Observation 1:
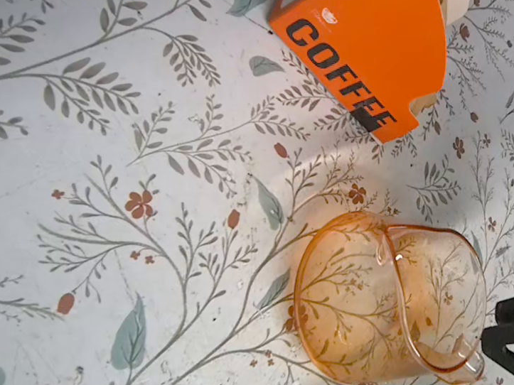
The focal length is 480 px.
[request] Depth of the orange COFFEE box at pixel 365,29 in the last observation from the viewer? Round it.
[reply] 11 inches, roughly.
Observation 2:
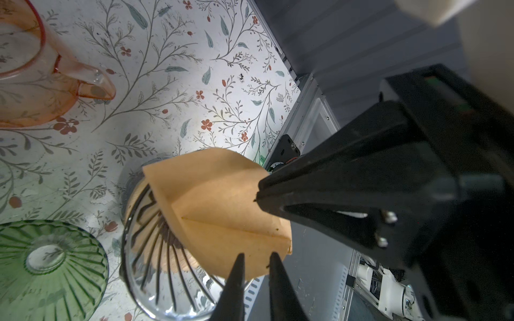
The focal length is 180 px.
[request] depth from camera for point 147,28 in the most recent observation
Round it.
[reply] That's 10 inches.
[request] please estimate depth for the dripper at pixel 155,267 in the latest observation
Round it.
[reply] Around 4 inches.
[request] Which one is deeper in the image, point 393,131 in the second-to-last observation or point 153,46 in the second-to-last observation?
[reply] My answer is point 393,131 in the second-to-last observation.
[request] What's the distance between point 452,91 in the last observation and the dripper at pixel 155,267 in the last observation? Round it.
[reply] Approximately 7 inches.
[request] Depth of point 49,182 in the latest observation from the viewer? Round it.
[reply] Roughly 7 inches.
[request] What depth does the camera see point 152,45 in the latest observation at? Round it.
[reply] It's roughly 10 inches from the lens.
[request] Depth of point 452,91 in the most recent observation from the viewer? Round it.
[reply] That's 3 inches.
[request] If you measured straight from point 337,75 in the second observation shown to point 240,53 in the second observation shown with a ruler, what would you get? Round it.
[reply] roughly 11 inches
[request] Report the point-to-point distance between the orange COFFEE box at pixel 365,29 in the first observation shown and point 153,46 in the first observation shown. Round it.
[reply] Somewhere around 4 inches.
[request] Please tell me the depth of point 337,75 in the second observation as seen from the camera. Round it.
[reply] Depth: 19 inches.
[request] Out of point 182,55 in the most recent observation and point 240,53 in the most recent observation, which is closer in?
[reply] The closer one is point 182,55 in the most recent observation.
